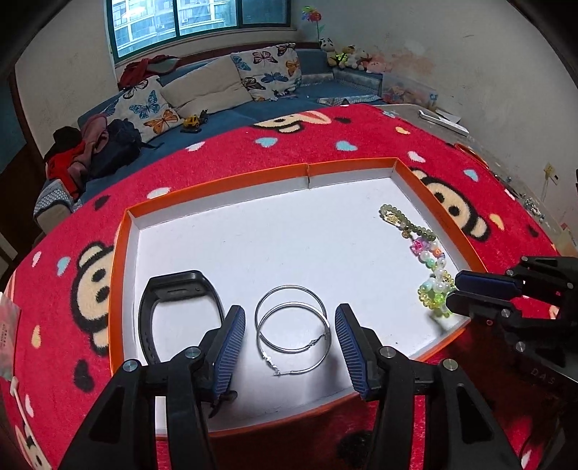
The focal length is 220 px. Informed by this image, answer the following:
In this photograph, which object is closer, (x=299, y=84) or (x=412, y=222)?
(x=412, y=222)

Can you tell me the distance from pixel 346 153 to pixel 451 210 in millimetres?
157

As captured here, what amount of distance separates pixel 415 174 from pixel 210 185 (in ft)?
0.835

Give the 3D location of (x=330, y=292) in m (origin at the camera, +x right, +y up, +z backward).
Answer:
(0.030, -0.030, -0.160)

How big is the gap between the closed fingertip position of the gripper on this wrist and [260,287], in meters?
0.038

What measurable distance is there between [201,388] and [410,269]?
0.178 metres

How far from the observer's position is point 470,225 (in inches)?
8.12

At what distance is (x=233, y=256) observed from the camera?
17.5 cm

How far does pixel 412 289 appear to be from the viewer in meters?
0.162

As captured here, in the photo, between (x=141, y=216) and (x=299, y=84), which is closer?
(x=141, y=216)

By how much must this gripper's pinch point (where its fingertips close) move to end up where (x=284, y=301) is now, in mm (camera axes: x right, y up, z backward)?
(-3, -1, -25)

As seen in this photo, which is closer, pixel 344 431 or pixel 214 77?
pixel 344 431

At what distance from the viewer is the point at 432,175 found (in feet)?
0.831

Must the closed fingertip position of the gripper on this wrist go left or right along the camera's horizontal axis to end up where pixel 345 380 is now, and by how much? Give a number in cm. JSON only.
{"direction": "right", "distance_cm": 3.7}

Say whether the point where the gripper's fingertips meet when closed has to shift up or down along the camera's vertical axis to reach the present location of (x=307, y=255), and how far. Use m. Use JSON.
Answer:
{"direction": "up", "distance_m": 0.031}

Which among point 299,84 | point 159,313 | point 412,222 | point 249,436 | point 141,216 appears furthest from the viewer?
point 299,84

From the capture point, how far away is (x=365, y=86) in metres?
1.464

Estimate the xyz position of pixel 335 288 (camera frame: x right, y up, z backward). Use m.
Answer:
(0.034, -0.028, -0.162)

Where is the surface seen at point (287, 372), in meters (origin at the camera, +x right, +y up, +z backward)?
(-0.001, -0.078, -0.128)

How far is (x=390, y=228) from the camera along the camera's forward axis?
0.651 ft

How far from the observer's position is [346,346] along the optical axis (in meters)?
0.097

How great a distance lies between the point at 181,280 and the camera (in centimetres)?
13.6

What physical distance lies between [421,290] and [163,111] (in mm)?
1609

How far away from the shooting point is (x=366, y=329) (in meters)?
0.094

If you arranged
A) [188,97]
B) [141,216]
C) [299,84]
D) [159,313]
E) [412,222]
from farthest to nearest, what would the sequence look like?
[299,84] > [188,97] > [412,222] > [141,216] > [159,313]

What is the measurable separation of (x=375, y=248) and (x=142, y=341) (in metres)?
0.196

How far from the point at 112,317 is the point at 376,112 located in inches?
21.31
